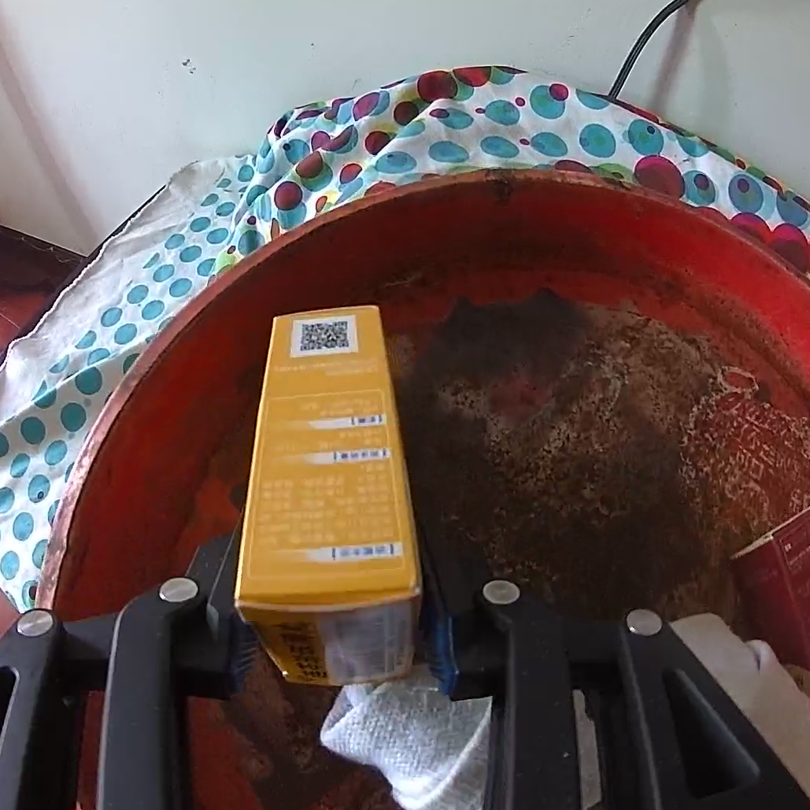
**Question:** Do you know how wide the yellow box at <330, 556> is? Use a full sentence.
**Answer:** The width across the yellow box at <330, 556> works out to 1.1 in.

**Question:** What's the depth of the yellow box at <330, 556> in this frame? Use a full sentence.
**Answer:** Seen from the camera, the yellow box at <330, 556> lies at a depth of 2.9 in.

